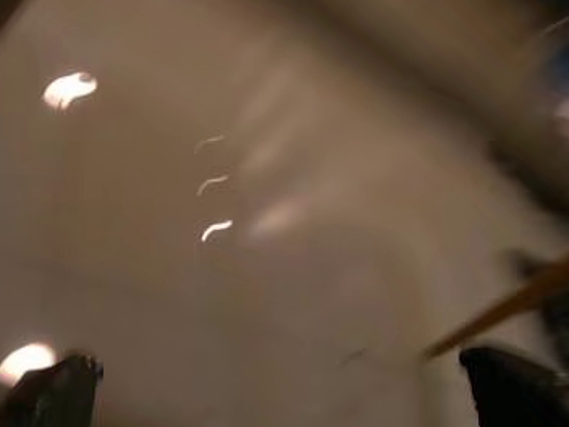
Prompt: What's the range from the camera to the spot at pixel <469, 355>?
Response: I'd say 12.8 centimeters.

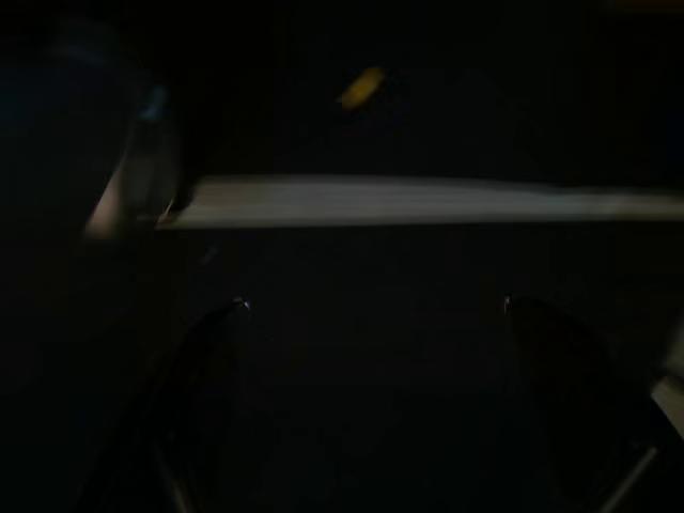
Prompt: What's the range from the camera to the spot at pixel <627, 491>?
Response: I'd say 6.5 centimeters.

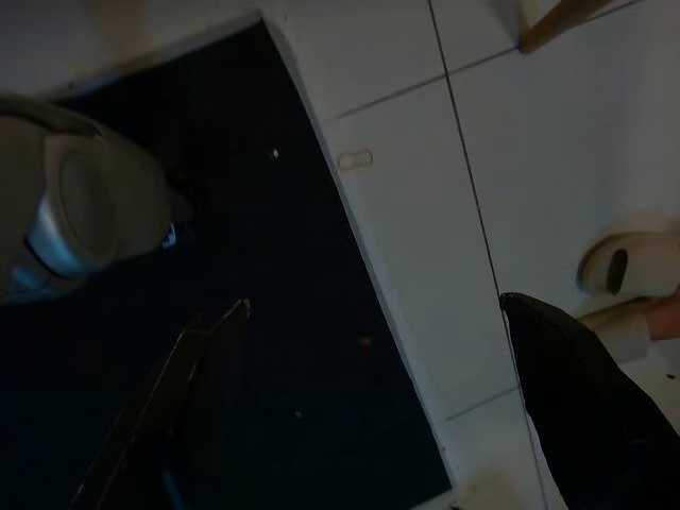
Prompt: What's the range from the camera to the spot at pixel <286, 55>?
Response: I'd say 56.2 centimeters.

